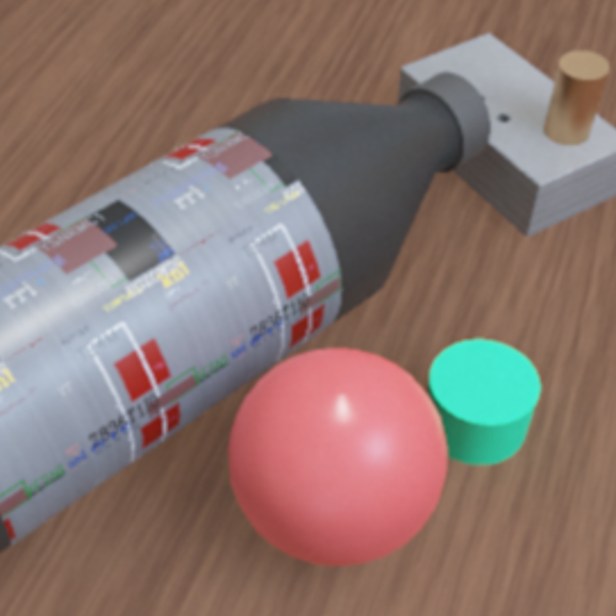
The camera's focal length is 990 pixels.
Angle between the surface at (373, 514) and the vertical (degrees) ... 24
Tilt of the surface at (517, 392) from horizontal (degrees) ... 0
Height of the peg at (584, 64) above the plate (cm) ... 2.6
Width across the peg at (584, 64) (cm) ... 1.6
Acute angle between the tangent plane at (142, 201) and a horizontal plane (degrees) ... 7
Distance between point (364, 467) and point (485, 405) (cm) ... 6.2
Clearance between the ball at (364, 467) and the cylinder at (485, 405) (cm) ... 1.1
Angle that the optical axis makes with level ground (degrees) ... 47
